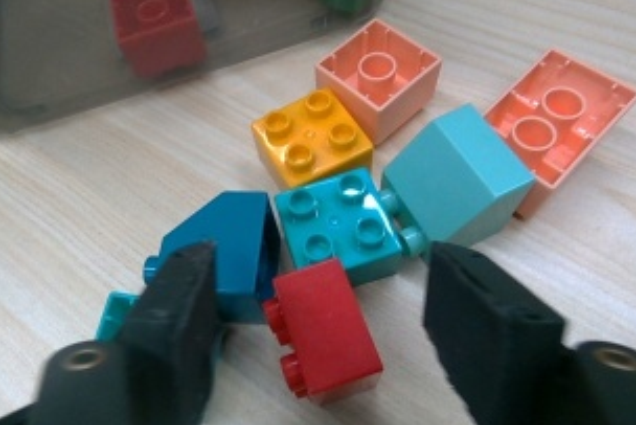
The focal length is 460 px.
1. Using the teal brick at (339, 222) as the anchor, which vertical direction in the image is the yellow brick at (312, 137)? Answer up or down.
up
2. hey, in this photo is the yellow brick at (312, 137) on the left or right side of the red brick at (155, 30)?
right
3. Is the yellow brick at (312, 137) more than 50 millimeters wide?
no
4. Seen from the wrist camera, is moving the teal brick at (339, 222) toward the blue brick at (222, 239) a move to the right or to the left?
left
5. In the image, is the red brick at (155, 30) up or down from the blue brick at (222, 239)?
up
